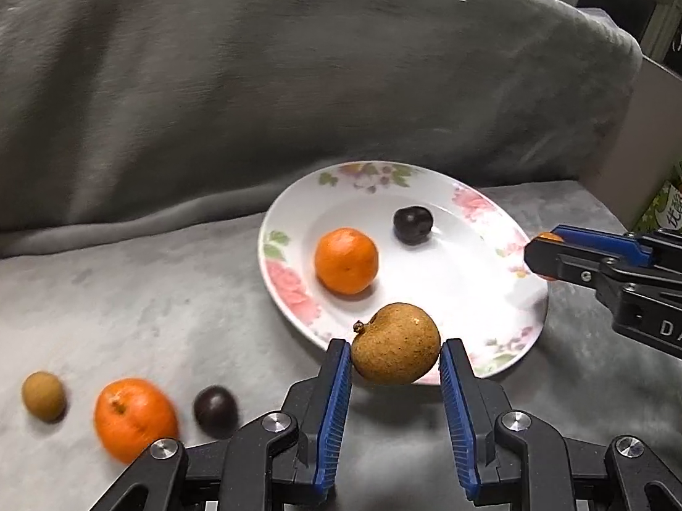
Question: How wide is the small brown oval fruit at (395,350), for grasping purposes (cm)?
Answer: around 2.8 cm

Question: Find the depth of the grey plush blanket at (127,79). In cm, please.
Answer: around 15.9 cm

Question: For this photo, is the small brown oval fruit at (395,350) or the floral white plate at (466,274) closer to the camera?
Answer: the small brown oval fruit

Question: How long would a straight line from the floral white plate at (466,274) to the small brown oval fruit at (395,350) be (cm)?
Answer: around 15.3 cm

